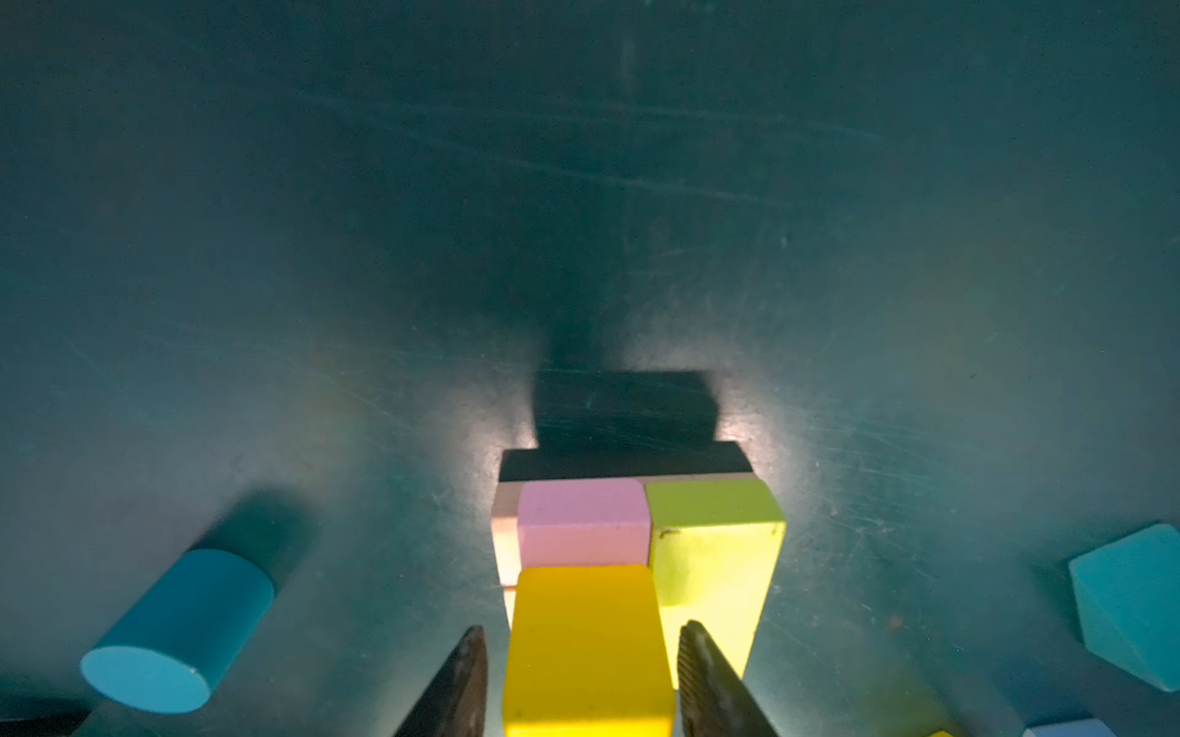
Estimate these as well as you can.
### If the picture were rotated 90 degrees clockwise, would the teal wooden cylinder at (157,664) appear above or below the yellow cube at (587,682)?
Above

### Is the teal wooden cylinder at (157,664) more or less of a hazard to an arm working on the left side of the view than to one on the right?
More

